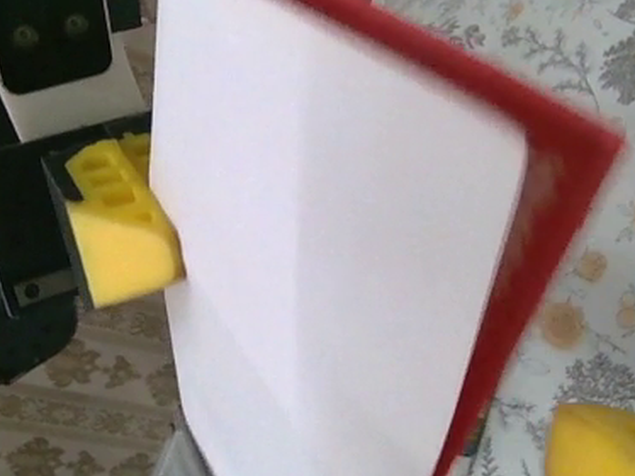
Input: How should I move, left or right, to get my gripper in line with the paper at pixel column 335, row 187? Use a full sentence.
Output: The lateral correction needed for the paper at pixel column 335, row 187 is to the right.
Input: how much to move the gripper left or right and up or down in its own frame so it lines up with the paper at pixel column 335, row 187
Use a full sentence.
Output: The sideways and vertical offset from the gripper's axis to the paper at pixel column 335, row 187 is 1.3 cm to the right and 2.4 cm up.
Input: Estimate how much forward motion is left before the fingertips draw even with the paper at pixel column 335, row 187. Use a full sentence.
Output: Moving straight along its axis, the tool tip reaches the level of the paper at pixel column 335, row 187 after 3.2 cm.
